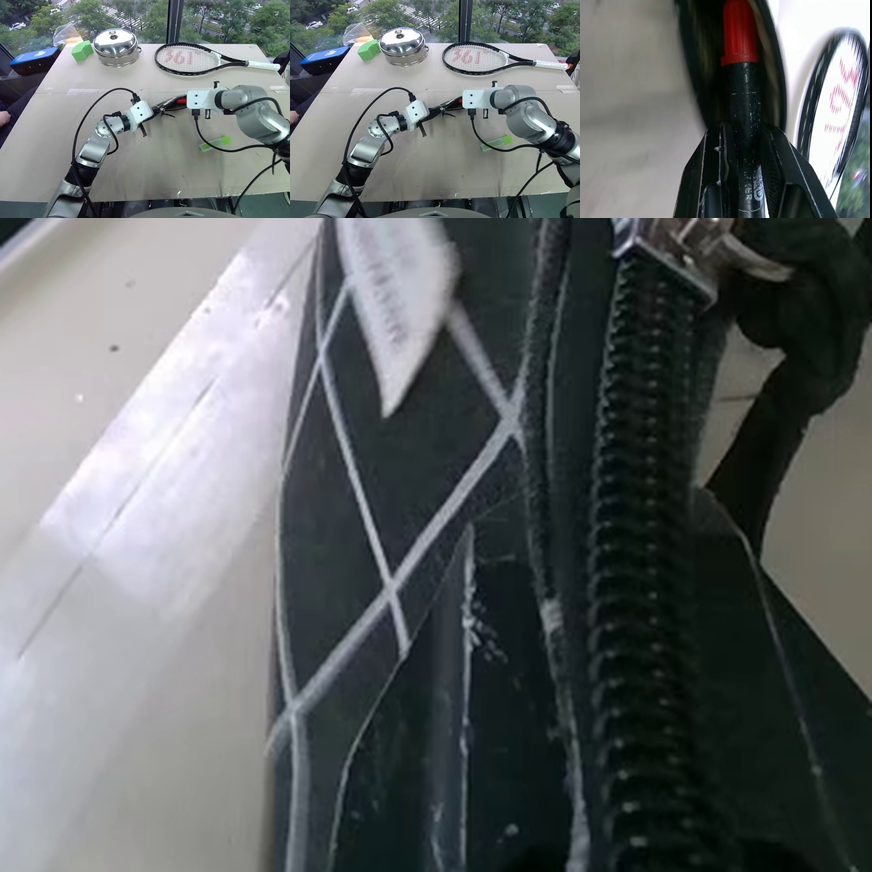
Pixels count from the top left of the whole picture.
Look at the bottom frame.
By what amount is the surface at (206, 756) deeper than the surface at (644, 594), in cm?
The gap is 11.9 centimeters.
What distance separates the surface at (519, 620) from the camera, in cm?
Maybe 6.9 centimeters.
Depth of the surface at (112, 302) from the viewer, in cm?
Depth: 28.4 centimeters.
